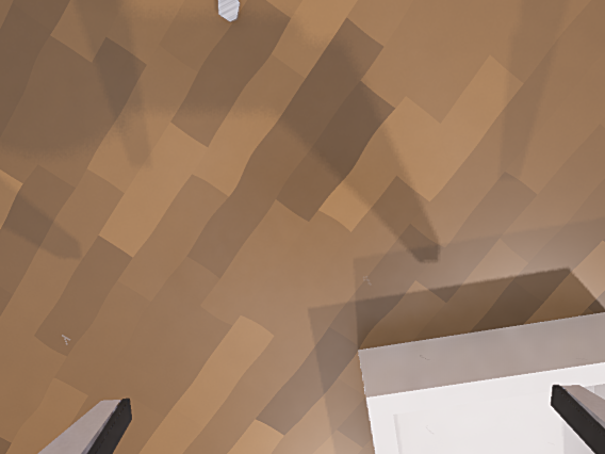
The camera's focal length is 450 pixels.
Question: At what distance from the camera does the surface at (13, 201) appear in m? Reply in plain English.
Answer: From where the picture was taken, the surface at (13, 201) is about 0.143 meters away.

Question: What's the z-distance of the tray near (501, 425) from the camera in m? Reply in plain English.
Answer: Along the camera's viewing axis, the tray near (501, 425) is 0.155 meters out.

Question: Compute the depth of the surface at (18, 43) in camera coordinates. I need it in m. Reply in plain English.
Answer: The distance between the lens and the surface at (18, 43) is 0.131 meters.

